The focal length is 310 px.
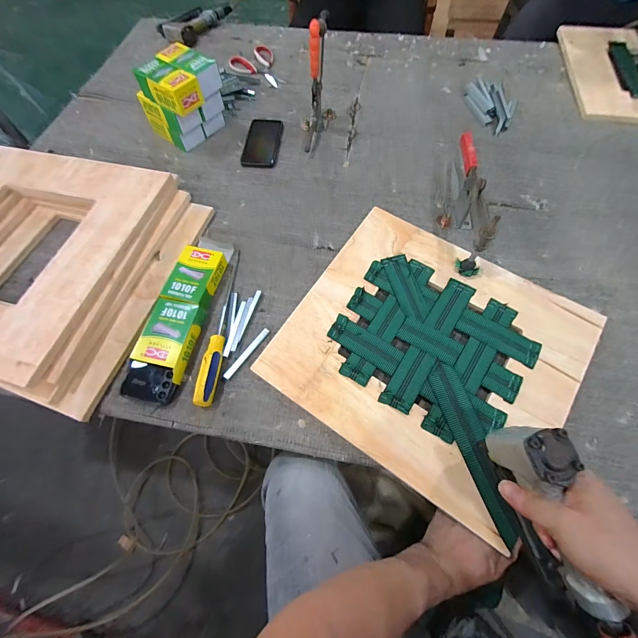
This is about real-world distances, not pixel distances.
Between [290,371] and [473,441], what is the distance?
0.280 m

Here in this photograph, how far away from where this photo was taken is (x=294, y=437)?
0.459m

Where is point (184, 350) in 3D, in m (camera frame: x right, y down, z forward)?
(-0.214, 0.049, 0.495)

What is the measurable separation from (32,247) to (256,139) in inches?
20.62

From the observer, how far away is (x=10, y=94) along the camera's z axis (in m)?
1.014

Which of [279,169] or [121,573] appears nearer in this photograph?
[279,169]

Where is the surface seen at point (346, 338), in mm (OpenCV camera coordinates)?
(44, 31, 506)

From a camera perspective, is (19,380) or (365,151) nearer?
(19,380)

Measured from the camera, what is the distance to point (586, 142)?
27.85 inches

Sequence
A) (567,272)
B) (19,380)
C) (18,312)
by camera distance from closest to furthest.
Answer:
(19,380), (18,312), (567,272)

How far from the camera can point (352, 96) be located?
2.675ft

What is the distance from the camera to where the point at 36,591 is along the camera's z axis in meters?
0.837

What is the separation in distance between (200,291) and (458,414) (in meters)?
0.455

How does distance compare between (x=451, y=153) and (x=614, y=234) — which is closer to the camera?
(x=614, y=234)

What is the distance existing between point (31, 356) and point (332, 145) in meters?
0.702

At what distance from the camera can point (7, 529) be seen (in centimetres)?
88.4

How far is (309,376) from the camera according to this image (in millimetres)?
480

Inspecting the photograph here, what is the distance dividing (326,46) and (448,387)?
3.366 ft

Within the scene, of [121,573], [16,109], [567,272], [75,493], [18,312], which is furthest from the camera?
[16,109]

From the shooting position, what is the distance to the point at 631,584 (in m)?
0.247

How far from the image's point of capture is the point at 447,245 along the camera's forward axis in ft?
1.900

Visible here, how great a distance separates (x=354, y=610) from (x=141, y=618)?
798mm

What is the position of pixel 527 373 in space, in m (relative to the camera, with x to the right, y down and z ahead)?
(0.317, 0.083, 0.472)
